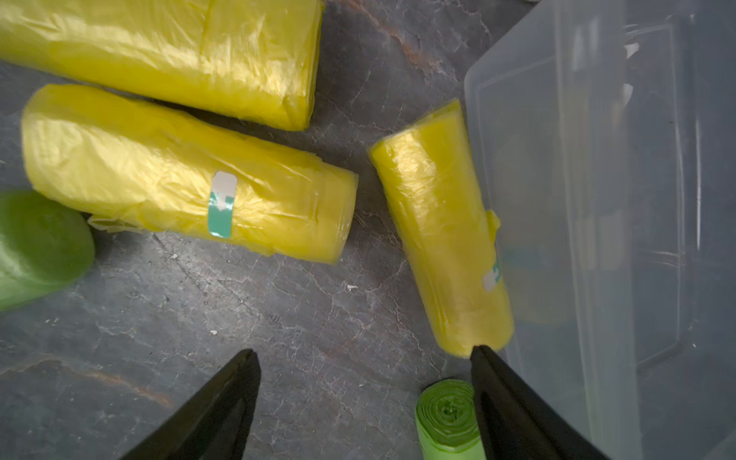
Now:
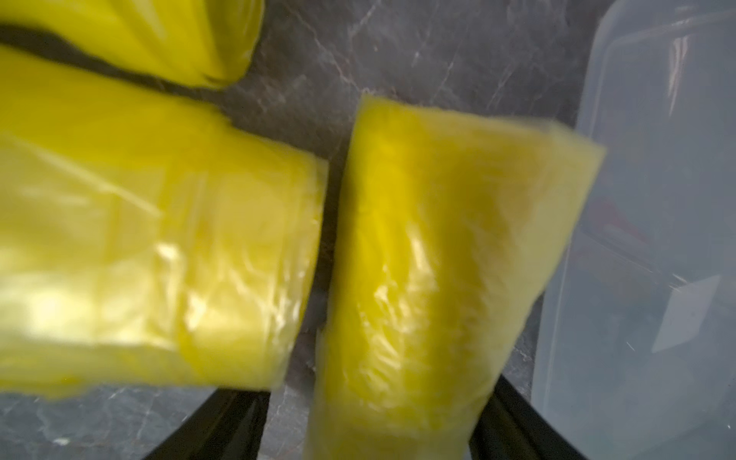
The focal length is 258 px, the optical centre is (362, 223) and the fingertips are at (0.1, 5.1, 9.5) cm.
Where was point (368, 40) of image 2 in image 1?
[359, 104]
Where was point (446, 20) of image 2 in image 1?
[395, 89]
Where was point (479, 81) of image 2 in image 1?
[417, 113]
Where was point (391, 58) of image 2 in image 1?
[371, 110]
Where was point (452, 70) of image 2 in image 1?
[402, 111]
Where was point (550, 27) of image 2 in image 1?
[449, 83]
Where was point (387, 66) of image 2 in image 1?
[370, 114]
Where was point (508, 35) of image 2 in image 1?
[427, 90]
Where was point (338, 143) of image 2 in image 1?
[350, 152]
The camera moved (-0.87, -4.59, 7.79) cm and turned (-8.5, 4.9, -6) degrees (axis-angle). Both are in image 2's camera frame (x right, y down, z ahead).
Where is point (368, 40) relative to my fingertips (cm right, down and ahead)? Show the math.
Same point in image 1: (359, 104)
Lens distortion: small
Without the rotation = (359, 104) rotated by (8.5, -4.9, 6) degrees = (351, 53)
Disparity in x = 351 − 368 = -17 px
Pixels from centre = 351 − 362 = -11 px
Depth = (focal length × move right − pixels from centre × move ahead) / disparity = (258 × (-0.87) − (-11) × 7.79) / (-17) = (-224.46 − (-85.69)) / (-17) = -138.77 / (-17) = 8.2 cm
Right of the camera ≈ 0.2 cm
Down from the camera ≈ -5.5 cm
Offset = (right, down, depth) − fingertips = (0.2, -5.5, 8.2) − (0.1, 5.1, 9.5) = (0.1, -10.6, -1.3) cm
Between the fingers? no
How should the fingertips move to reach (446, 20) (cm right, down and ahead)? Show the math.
Same point in image 1: (395, 89)
Lens distortion: small
Without the rotation = (395, 89) rotated by (8.5, -4.9, 6) degrees = (392, 41)
Disparity in x = 392 − 446 = -54 px
Pixels from centre = 392 − 362 = 30 px
Depth = (focal length × move right − pixels from centre × move ahead) / disparity = (258 × (-0.87) − 30 × 7.79) / (-54) = (-224.46 − 233.7) / (-54) = -458.16 / (-54) = 8.5 cm
Right of the camera ≈ 2.8 cm
Down from the camera ≈ -6.2 cm
Offset = (right, down, depth) − fingertips = (2.8, -6.2, 8.5) − (0.1, 5.1, 9.5) = (2.7, -11.3, -1.0) cm
Between the fingers? no
